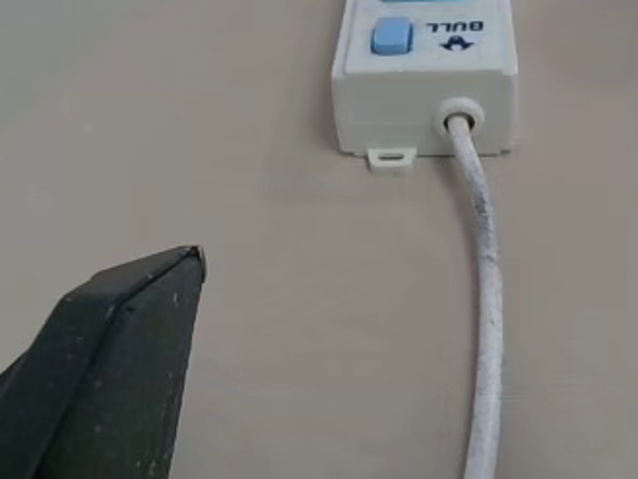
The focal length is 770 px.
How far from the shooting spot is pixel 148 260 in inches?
3.80

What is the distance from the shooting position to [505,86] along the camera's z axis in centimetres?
22.1

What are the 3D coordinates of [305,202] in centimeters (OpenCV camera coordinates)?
(-0.4, -1.2, 24.6)

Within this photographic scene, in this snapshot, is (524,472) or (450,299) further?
(450,299)

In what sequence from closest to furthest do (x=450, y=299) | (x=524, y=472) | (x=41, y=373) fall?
(x=41, y=373)
(x=524, y=472)
(x=450, y=299)

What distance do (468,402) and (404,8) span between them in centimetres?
13.6

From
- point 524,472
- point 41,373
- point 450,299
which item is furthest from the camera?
point 450,299

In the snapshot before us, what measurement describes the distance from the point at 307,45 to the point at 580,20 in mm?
113

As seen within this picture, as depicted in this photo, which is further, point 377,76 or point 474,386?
point 377,76

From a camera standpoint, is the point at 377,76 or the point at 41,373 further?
the point at 377,76

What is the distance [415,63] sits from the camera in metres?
0.23

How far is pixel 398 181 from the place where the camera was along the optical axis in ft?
0.80

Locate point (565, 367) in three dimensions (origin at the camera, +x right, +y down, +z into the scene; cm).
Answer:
(6.0, 3.1, 18.1)

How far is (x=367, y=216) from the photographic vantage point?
0.772ft

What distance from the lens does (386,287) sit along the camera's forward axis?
0.695 feet

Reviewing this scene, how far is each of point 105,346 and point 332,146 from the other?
0.653 feet

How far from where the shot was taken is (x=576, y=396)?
0.576 ft

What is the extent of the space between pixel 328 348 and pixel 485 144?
0.09 meters

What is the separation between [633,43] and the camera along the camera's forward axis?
0.934 feet

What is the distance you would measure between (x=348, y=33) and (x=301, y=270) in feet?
0.26

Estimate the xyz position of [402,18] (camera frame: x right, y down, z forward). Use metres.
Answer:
(0.027, -0.071, 0.242)

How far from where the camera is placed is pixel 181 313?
3.82 inches
